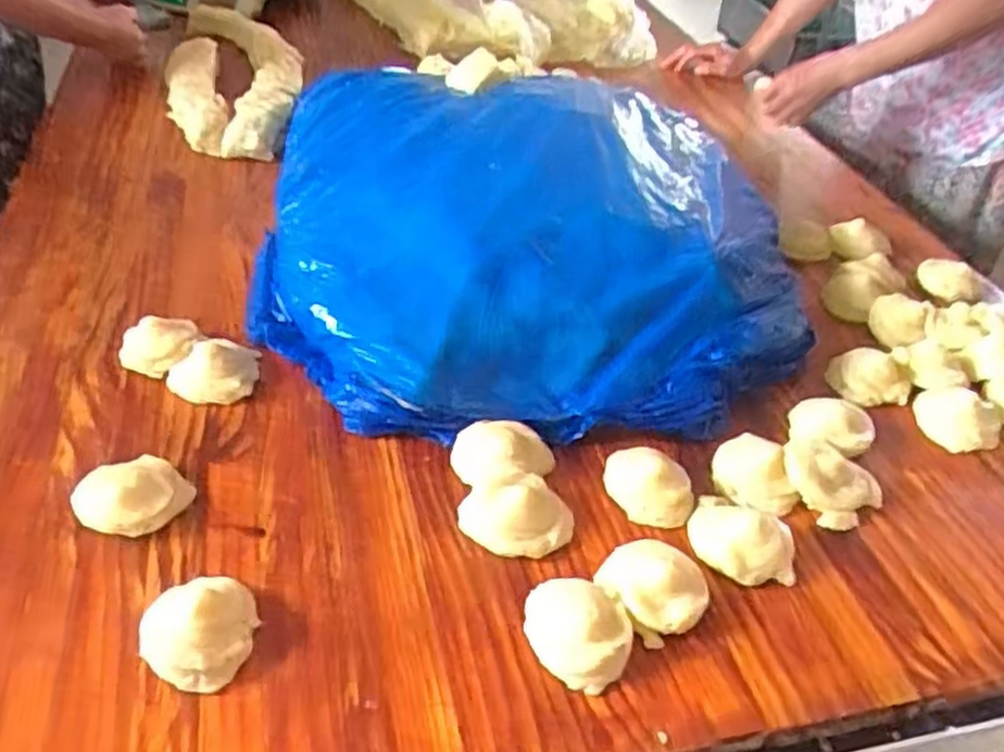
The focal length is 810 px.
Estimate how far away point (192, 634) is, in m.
0.56
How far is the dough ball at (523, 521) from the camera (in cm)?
68.0
